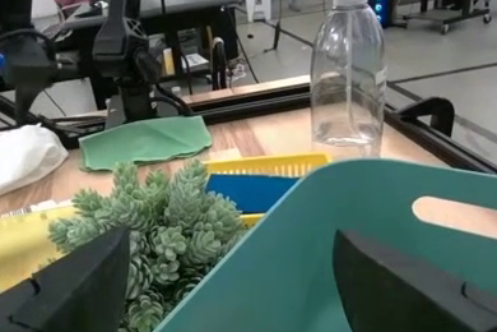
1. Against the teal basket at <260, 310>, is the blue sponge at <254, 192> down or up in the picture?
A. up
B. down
A. up
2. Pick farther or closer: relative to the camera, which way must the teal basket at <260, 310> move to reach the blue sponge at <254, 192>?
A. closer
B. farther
B. farther
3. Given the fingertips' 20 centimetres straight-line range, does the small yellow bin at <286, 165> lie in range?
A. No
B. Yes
A. No
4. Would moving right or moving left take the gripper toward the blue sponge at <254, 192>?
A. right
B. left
A. right
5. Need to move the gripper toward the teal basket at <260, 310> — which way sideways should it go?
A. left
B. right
B. right
